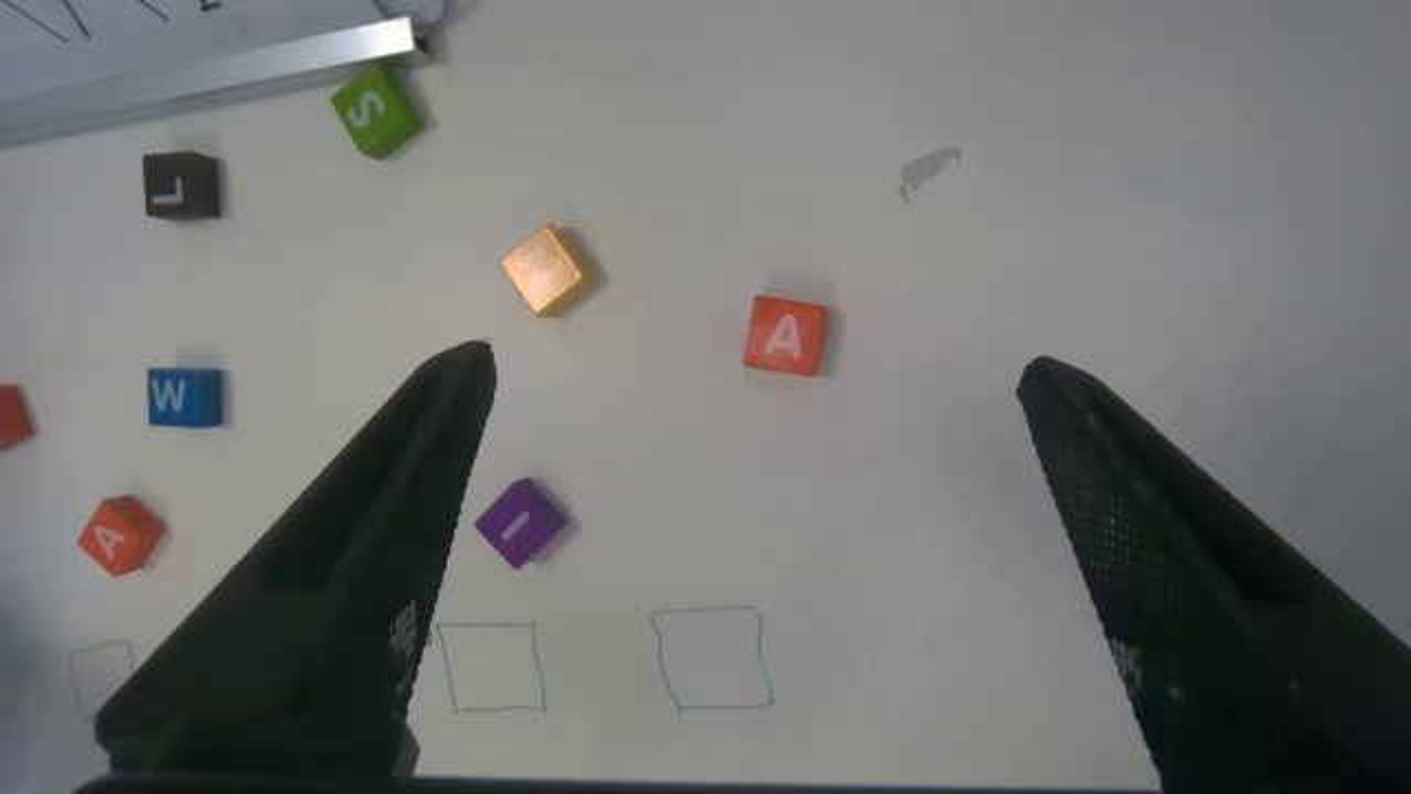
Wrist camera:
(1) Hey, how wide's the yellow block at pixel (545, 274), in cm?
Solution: 3 centimetres
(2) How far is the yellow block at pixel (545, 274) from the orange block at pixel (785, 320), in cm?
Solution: 11 centimetres
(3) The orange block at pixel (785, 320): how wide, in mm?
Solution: 30 millimetres
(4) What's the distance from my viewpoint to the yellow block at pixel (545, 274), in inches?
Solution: 12 inches
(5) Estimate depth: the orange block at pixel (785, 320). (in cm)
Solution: 30 centimetres
